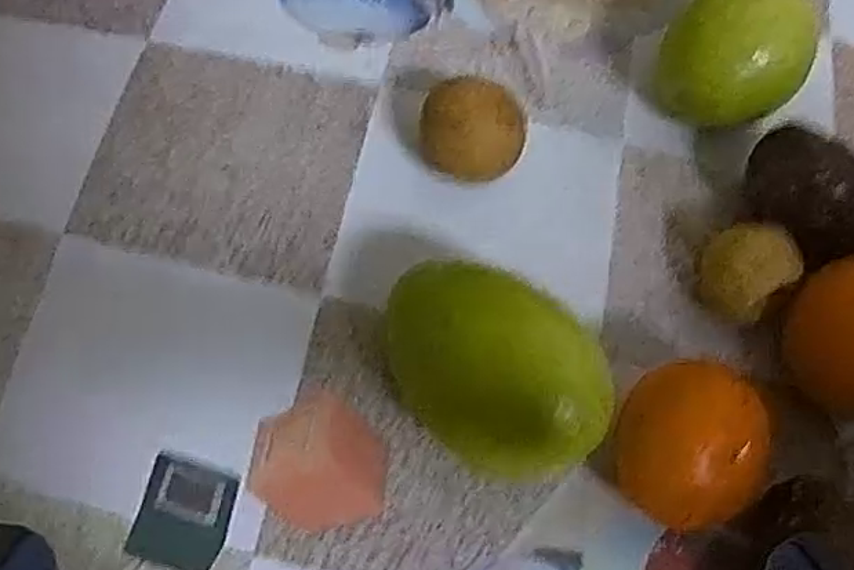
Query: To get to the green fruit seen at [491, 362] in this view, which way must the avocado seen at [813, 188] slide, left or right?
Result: Left.
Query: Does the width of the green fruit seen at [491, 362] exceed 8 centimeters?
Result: No.
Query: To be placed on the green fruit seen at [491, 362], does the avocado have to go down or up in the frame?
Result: Down.
